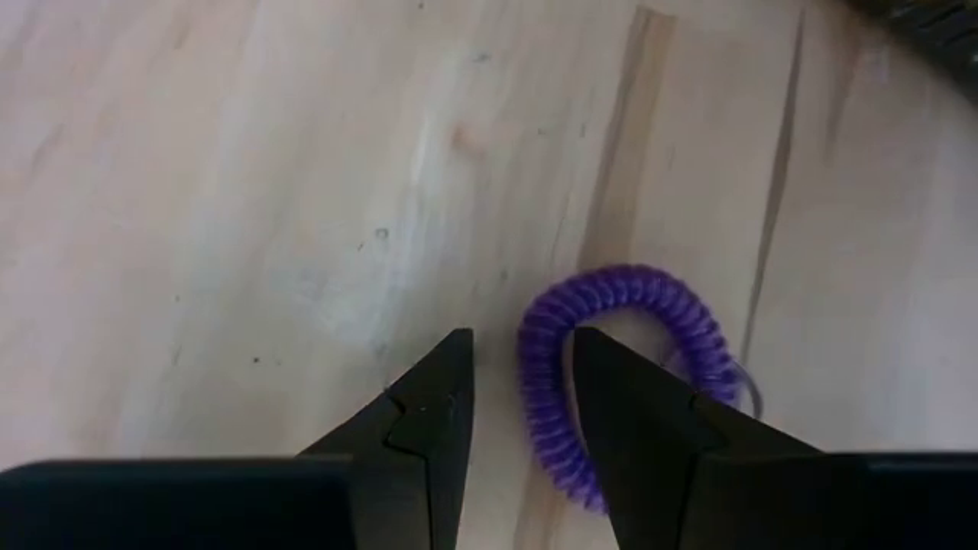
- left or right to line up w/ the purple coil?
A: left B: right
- B
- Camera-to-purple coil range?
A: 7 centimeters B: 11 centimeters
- B
